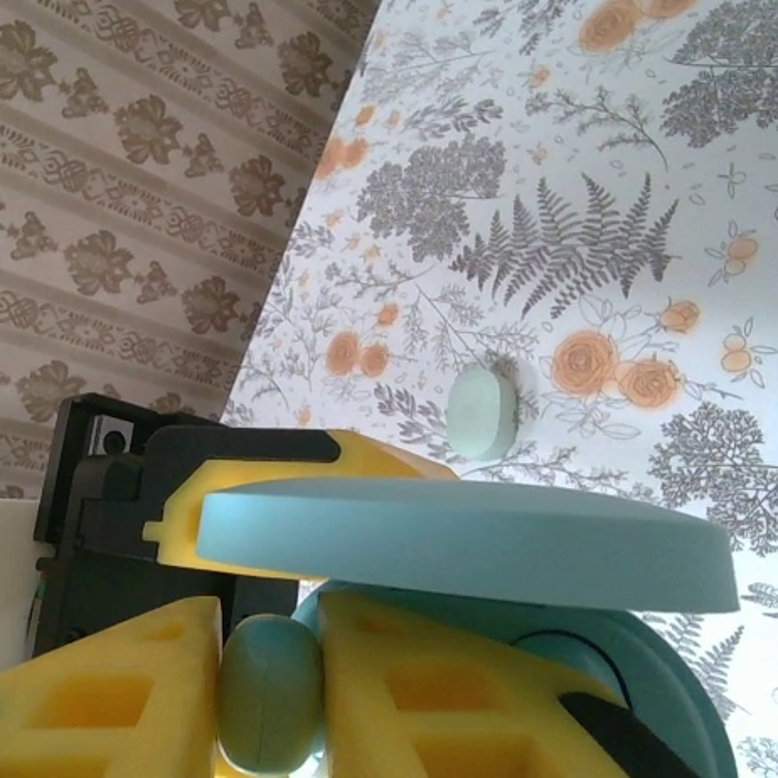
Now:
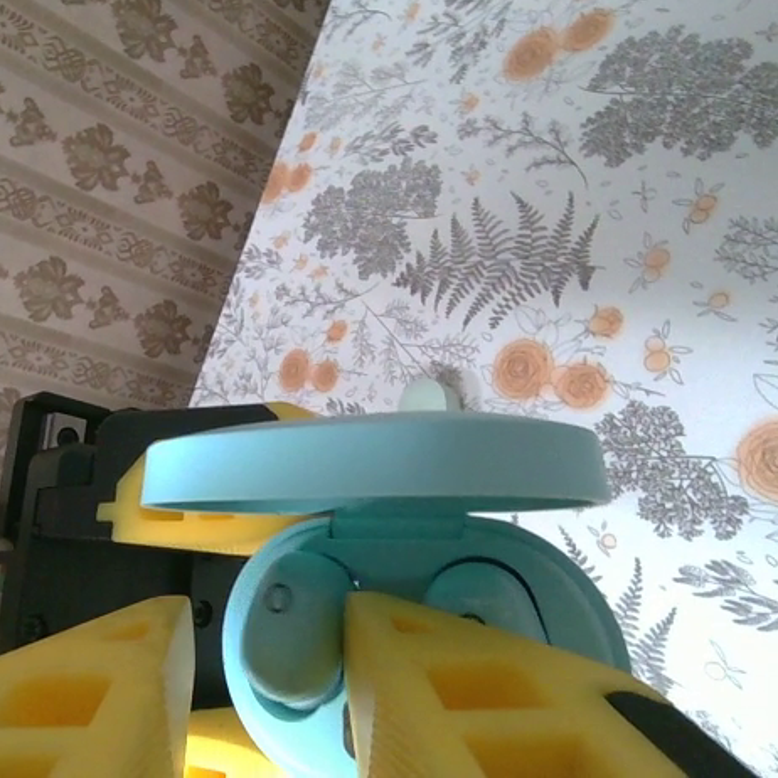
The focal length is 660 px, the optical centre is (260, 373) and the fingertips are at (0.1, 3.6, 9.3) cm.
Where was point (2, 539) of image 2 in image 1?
[44, 543]
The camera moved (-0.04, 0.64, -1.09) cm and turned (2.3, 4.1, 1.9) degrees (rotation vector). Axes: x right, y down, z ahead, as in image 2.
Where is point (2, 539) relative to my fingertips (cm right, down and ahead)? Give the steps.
Match in image 1: (44, 543)
Lens distortion: small
With the camera's turn undone = (44, 543) rotated by (-2.3, -4.1, -1.9) degrees = (-6, 585)
Disparity in y = 585 - 539 = 46 px
Pixels from centre = 585 - 373 = 212 px
Depth = (focal length * move down - pixels from centre * move ahead) / disparity = (660 * 0.64 - 212 * (-1.09)) / 46 = (422.4 - (-231.08)) / 46 = 653.48 / 46 = 14.2 cm
Right of the camera = (x - centre x) * depth / focal length = (2 - 260) * 14.2 / 660 = -5.6 cm
Down from the camera = (y - centre y) * depth / focal length = (539 - 373) * 14.2 / 660 = 3.6 cm
From the fingertips = (right, down, depth) - fingertips = (-5.6, 3.6, 14.2) - (0.1, 3.6, 9.3) = (-5.7, 0.0, 4.9) cm
Between the fingers? no
